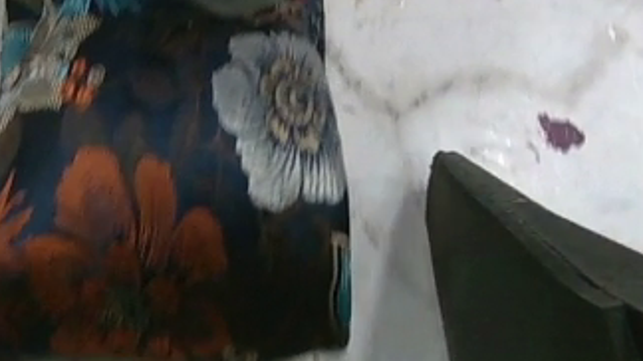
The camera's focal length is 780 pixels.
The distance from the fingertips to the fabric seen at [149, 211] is 2 inches.
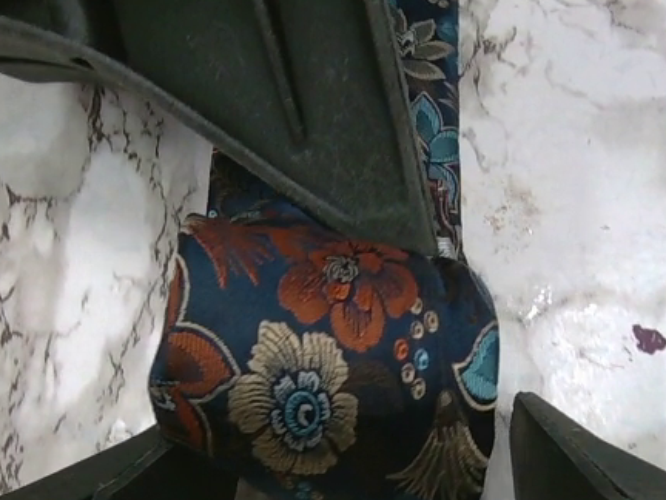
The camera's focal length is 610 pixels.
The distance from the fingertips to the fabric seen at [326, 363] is 2 inches.
